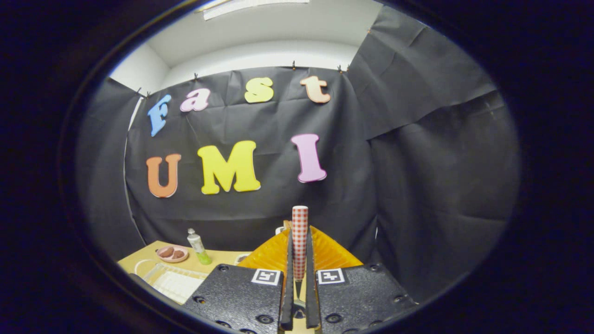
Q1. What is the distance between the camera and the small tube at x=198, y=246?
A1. Approximately 440 millimeters.

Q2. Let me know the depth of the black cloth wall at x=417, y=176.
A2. 514 millimeters or so.

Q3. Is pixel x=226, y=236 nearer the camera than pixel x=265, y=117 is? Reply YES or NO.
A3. YES

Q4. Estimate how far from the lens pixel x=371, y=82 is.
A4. It's about 684 millimeters away.

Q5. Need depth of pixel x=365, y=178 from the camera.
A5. 861 millimeters from the camera.

